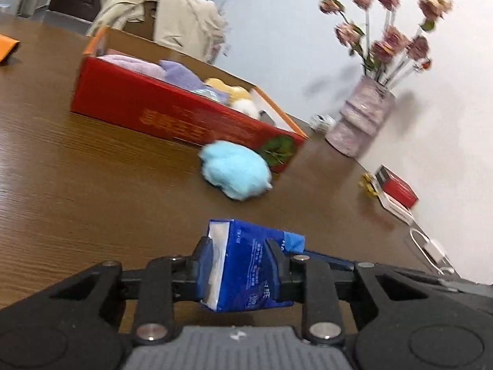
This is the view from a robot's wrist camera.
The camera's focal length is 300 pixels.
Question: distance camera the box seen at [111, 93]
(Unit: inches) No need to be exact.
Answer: ~12 inches.

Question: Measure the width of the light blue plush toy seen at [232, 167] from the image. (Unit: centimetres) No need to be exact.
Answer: ~9 centimetres.

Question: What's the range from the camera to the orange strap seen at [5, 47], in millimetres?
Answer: ~290 millimetres.

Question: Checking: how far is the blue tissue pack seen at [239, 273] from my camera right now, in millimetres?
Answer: ~149 millimetres.

